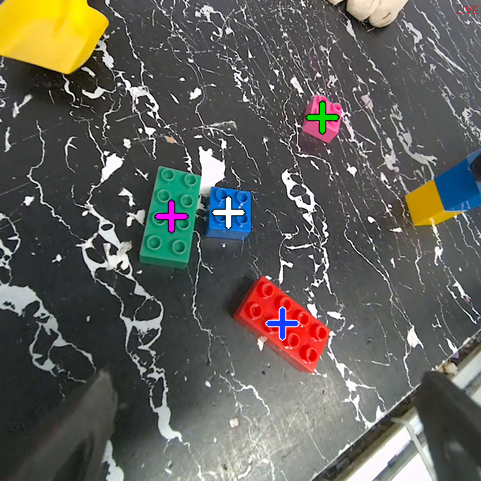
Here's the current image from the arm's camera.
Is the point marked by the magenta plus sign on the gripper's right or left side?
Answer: For the point marked by the magenta plus sign, it's left.
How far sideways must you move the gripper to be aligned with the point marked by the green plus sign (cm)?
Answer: Just about 5.1 cm to the right.
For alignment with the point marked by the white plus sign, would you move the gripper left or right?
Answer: Going by the photo, left.
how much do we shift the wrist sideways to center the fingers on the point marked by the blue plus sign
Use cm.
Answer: Maybe 1.0 cm to the right.
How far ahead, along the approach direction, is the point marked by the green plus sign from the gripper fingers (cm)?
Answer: About 24.2 cm.
